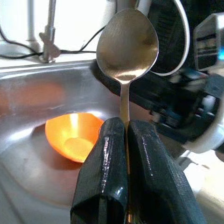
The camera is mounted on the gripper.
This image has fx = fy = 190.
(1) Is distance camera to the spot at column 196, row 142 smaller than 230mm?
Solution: yes
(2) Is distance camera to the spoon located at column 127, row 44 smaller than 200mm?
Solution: yes
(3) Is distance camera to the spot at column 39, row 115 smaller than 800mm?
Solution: yes
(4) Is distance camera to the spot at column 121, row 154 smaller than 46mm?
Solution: no
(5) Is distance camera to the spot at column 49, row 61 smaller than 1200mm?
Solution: yes
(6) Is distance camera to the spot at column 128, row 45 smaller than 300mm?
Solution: yes
